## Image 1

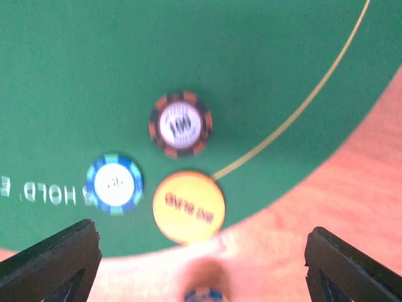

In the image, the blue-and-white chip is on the left.
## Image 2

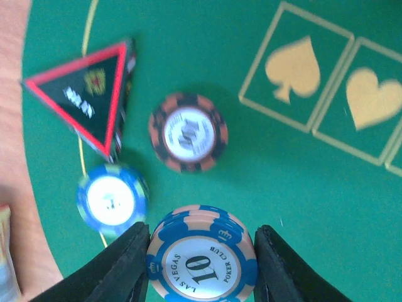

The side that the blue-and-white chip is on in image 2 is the left.
